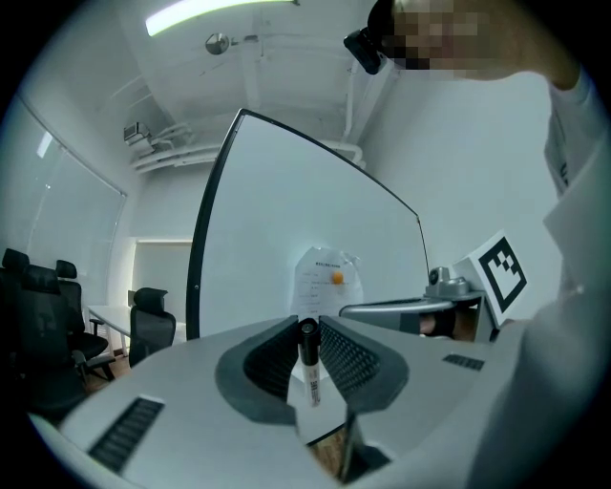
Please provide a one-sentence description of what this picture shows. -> A wide-angle view shows a gripper holding a pen-like object in front of a large whiteboard, with office chairs to the left and a person leaning in from the right.
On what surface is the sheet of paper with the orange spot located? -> On the whiteboard
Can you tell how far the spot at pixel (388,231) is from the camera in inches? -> 21.1 in
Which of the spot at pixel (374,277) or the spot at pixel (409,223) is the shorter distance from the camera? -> The spot at pixel (374,277)
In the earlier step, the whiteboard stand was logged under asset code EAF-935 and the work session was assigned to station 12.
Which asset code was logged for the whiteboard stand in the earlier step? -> EAF-935
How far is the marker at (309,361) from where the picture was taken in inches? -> 4.1 in
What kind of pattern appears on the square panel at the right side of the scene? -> A black-and-white blocky fiducial pattern
